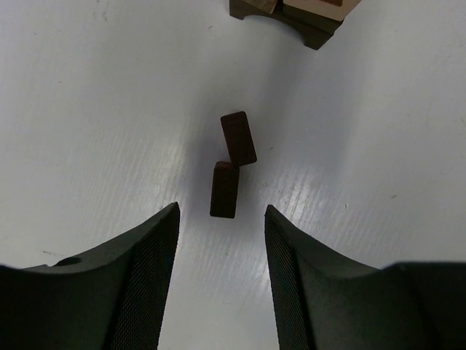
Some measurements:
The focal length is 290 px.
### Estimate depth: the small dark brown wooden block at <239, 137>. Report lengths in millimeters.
Roughly 158 mm.

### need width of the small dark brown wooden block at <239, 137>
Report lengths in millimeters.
Something like 15 mm.

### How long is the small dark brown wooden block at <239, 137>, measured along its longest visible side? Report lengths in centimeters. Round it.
I'd say 3 cm.

